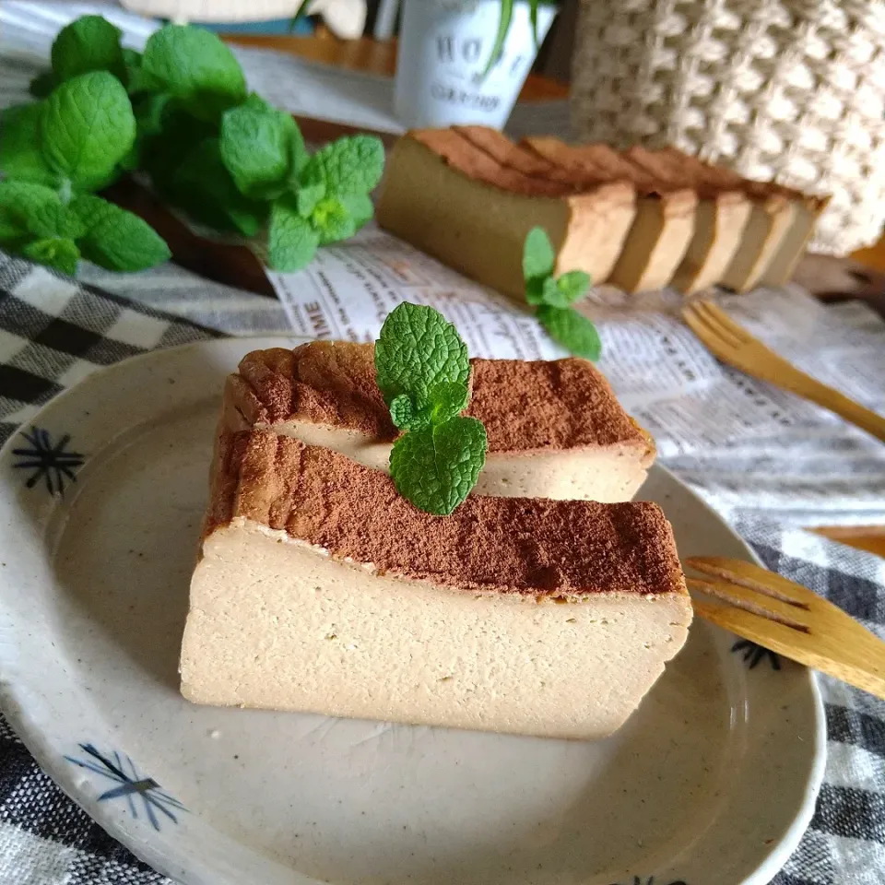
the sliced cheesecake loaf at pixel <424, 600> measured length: 81 mm
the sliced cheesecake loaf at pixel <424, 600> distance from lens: 208 mm
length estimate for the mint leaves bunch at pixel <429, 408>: 36 mm
